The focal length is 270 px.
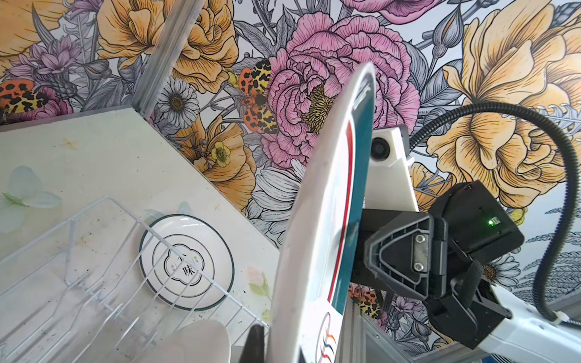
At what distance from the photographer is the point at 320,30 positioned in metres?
0.555

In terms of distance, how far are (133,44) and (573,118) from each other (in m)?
0.852

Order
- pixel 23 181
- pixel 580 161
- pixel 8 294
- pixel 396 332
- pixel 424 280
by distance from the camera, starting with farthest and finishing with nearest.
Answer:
pixel 396 332
pixel 580 161
pixel 23 181
pixel 8 294
pixel 424 280

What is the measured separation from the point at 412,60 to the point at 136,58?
58.8cm

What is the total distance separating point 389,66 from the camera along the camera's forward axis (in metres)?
0.548

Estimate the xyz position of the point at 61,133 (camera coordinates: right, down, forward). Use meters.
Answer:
(-0.426, -0.084, 0.468)

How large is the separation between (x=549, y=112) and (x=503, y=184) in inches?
5.45

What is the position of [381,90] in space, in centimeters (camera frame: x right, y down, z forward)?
(18.2, -17.4, 56.7)

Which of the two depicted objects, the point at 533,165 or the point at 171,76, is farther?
the point at 171,76

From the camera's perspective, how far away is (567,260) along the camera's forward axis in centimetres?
60.1

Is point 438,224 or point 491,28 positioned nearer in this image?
point 438,224

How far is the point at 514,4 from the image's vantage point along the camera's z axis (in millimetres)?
477

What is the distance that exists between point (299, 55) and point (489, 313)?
515 millimetres

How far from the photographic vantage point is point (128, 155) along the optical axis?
54.2 centimetres

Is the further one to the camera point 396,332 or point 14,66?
point 396,332

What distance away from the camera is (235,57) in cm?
61.3

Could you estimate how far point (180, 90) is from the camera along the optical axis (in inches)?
26.48

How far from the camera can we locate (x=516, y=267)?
2.058ft

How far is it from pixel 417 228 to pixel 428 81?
0.418m

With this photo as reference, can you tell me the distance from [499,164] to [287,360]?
65.0 centimetres

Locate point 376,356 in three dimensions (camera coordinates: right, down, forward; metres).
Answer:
(0.219, 0.422, 0.696)

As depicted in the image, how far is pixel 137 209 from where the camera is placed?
1.559 feet

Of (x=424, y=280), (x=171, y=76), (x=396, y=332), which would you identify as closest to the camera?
(x=424, y=280)
